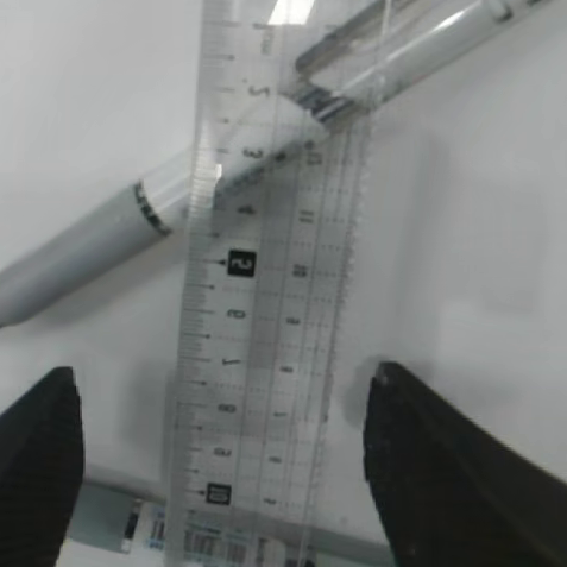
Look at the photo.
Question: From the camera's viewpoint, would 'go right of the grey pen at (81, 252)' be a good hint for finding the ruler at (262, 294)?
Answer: yes

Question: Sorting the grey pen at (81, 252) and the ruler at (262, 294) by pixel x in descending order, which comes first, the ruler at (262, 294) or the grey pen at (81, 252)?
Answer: the ruler

